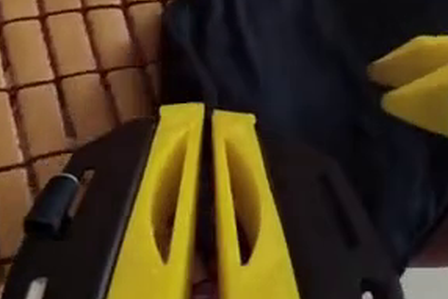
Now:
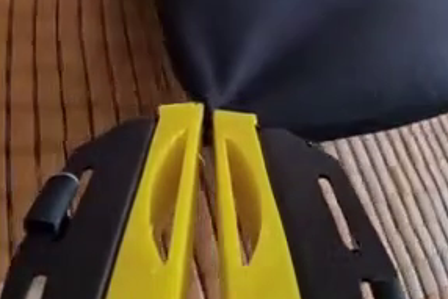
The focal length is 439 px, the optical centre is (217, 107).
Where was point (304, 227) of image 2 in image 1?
on the gripper
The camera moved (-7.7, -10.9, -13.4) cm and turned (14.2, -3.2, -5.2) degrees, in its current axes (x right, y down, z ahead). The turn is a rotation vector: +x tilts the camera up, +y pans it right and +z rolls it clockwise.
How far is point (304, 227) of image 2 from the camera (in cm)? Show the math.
In image 1: it moves with the camera, so can't triangulate
Depth by eye ≈ 8.4 cm
